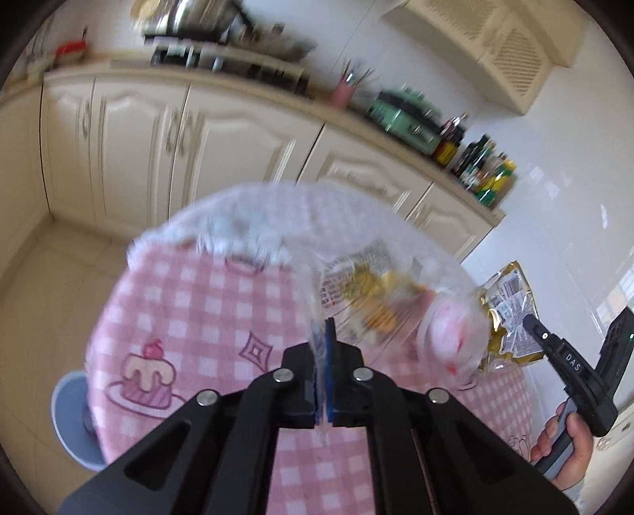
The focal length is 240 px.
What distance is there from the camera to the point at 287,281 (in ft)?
0.70

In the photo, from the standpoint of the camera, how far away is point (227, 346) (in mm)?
149

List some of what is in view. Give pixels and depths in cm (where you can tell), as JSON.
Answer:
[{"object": "pink checked worktop", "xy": [190, 301], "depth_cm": 15.8}, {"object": "clear thin plastic bag", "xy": [380, 301]}, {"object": "fluffy white cloth", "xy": [277, 218], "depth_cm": 26.9}]

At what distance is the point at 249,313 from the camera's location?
175 mm

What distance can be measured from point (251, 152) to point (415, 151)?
552 mm

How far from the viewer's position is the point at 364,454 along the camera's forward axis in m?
0.13

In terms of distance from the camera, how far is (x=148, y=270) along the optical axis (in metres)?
0.16

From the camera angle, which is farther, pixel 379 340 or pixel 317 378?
pixel 379 340

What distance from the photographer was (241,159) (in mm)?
644

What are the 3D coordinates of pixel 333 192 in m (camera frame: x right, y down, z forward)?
(0.023, -0.118, 0.385)

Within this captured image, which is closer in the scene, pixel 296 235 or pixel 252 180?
pixel 296 235

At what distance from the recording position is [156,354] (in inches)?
4.75

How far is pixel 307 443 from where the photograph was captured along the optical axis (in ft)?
0.41

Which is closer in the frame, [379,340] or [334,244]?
[379,340]

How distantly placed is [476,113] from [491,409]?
57.46 inches

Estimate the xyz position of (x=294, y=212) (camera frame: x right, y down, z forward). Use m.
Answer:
(-0.030, -0.064, 0.292)

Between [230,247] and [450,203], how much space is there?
818 millimetres

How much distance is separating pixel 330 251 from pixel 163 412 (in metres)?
0.22
